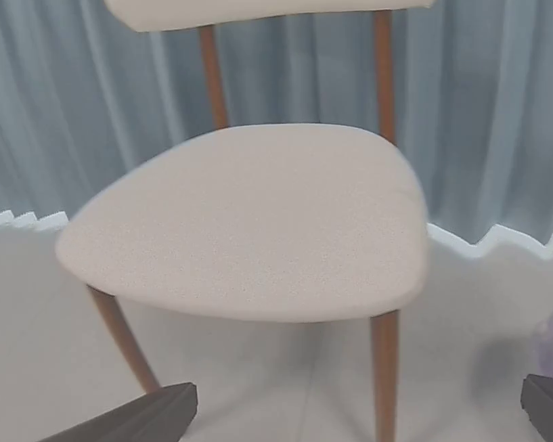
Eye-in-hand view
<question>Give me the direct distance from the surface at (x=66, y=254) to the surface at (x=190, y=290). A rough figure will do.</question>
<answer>Best guess: 16 centimeters.</answer>
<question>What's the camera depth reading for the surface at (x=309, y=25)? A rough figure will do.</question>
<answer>Looks like 63 centimeters.</answer>
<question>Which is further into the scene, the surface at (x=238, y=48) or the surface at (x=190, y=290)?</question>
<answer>The surface at (x=238, y=48) is more distant.</answer>
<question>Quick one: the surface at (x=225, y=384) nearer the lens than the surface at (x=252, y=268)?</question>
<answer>No</answer>
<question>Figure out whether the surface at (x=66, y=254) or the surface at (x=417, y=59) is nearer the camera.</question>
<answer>It looks like the surface at (x=66, y=254) is nearer.</answer>
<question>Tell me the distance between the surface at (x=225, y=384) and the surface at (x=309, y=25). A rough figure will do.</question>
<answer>About 72 centimeters, straight-line.</answer>
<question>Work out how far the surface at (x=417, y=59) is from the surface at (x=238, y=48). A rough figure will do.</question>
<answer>Estimated: 37 centimeters.</answer>
